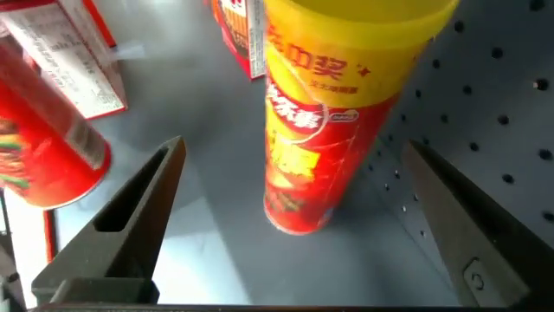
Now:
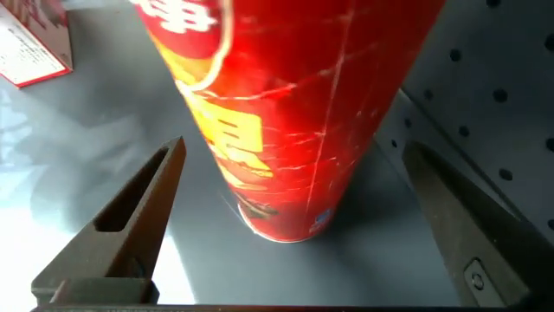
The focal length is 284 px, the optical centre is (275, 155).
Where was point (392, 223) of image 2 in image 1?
[373, 221]
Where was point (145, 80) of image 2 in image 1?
[185, 116]
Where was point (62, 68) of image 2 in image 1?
[122, 106]
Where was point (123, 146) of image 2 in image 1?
hidden
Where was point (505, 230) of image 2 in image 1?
on the gripper
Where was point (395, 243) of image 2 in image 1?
[376, 235]
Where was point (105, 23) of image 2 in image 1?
[148, 70]
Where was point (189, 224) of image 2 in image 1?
[227, 224]
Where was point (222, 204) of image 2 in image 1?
[251, 209]
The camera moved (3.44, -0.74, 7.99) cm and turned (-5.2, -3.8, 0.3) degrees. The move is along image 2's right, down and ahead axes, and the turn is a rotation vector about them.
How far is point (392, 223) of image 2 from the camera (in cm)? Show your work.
Match in image 1: (373, 221)
Lens distortion: small
Without the rotation = (373, 221) rotated by (5.2, 3.8, -0.3) degrees = (393, 195)
Shift in y = 195 − 223 = -28 px
Pixels from centre = 195 − 155 = 40 px
Depth = (focal length × move down − pixels from centre × move ahead) ÷ shift = (284 × (-0.74) − 40 × 7.99) ÷ (-28) = (-210.16 − 319.6) ÷ (-28) = -529.76 ÷ (-28) = 18.9 cm
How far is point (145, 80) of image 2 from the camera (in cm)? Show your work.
Match in image 1: (185, 116)
Lens distortion: small
Without the rotation = (185, 116) rotated by (5.2, 3.8, -0.3) degrees = (204, 91)
Shift in x = 204 − 145 = 59 px
Pixels from centre = 204 − 275 = -71 px
Depth = (focal length × move right − pixels from centre × move ahead) ÷ shift = (284 × 3.44 − (-71) × 7.99) ÷ 59 = (976.96 − (-567.29)) ÷ 59 = 1544.25 ÷ 59 = 26.2 cm
